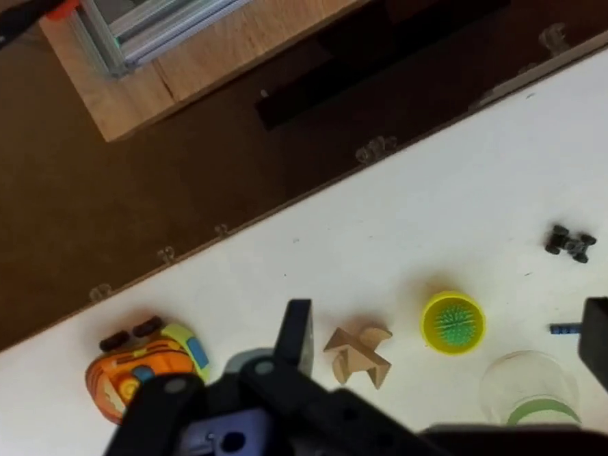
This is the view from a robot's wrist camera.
If a scanner read the photo column by column starting from the left, which would it reach first: the car or the yellow cup?
1: the yellow cup 2: the car
2
When the yellow cup is pulled away from the car, which side of the yellow cup goes first, right or left?
1: left 2: right
2
